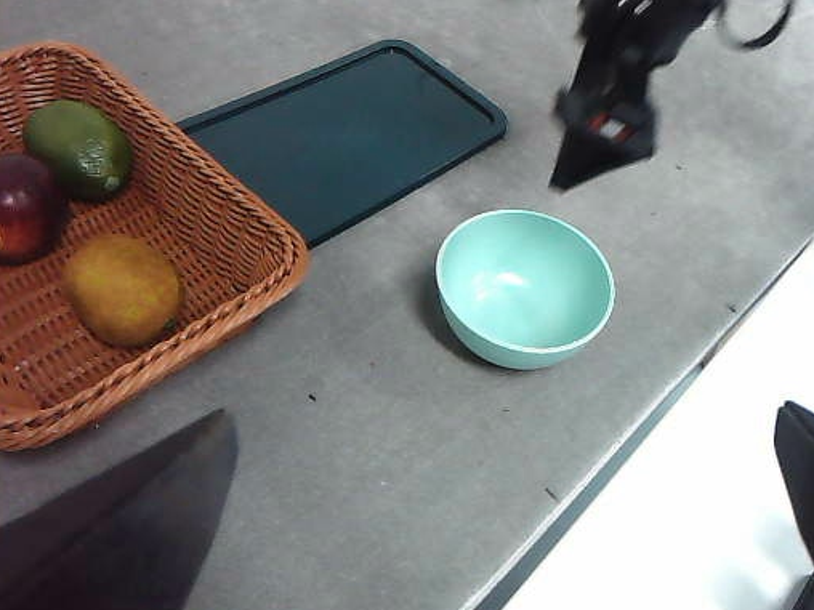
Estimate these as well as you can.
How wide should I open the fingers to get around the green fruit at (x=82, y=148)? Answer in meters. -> 0.050 meters
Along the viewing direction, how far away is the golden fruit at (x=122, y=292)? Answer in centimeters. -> 41.9 centimeters
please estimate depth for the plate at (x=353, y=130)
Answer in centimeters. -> 62.1 centimeters
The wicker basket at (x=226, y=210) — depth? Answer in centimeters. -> 47.3 centimeters
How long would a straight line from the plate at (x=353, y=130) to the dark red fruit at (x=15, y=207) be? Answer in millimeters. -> 257 millimeters
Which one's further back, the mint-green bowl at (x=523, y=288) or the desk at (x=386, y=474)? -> The mint-green bowl
